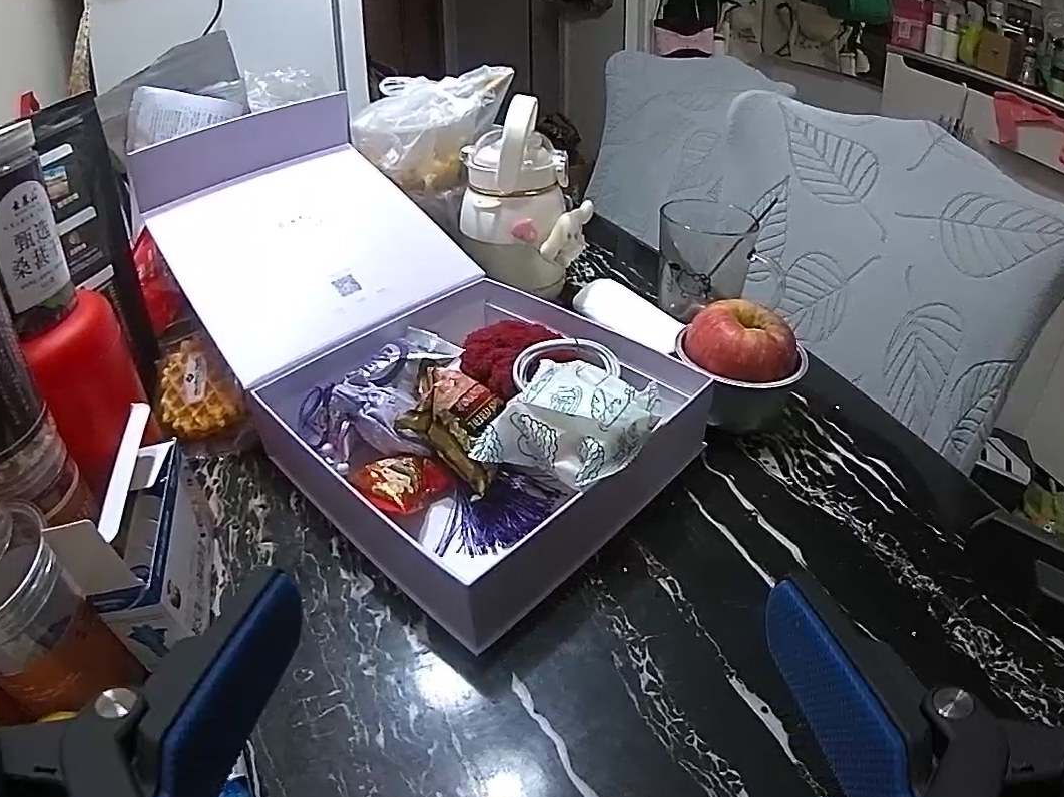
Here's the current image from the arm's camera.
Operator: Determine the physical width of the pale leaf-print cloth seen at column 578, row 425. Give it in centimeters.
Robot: 7.7
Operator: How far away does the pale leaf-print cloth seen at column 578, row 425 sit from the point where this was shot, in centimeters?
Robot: 32.2
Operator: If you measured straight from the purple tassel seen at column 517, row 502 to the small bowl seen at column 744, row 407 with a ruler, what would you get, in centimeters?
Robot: 16.7
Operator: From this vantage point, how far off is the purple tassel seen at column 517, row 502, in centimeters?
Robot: 36.4
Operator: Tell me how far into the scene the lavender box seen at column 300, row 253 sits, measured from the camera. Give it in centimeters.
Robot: 46.0
